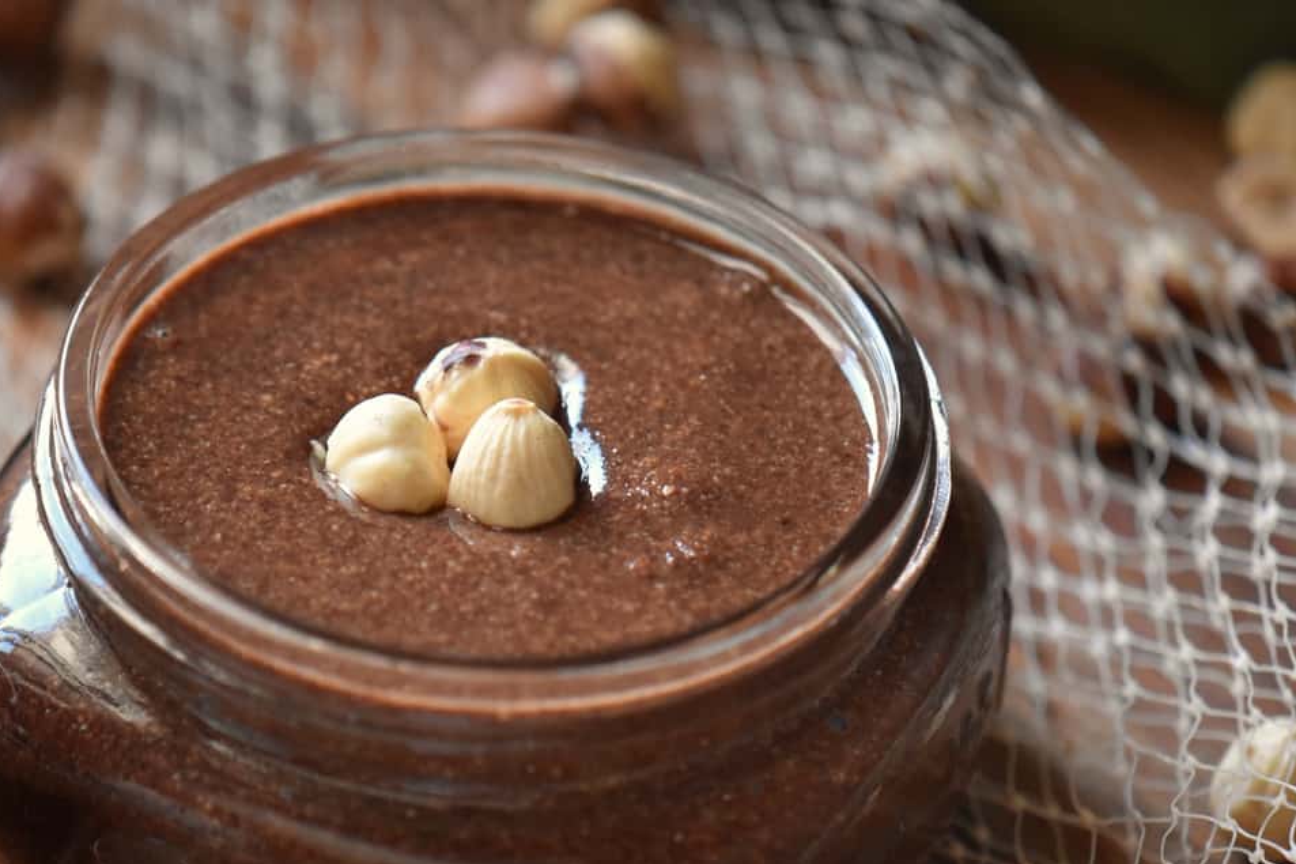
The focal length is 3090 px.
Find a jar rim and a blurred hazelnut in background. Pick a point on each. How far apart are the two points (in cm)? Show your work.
Jar rim: pixel (491, 686), depth ≈ 25.9 cm
Blurred hazelnut in background: pixel (19, 219), depth ≈ 36.9 cm
Offset across the image ≈ 7.7 cm
Depth offset = 36.9 − 25.9 = 11.0 cm
Total distance = √(offset across the image² + depth offset²) = √(7.7² + 11.0²) = 13.4 cm
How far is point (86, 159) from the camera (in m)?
0.398
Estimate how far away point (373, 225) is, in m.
0.317
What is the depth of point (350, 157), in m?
0.316
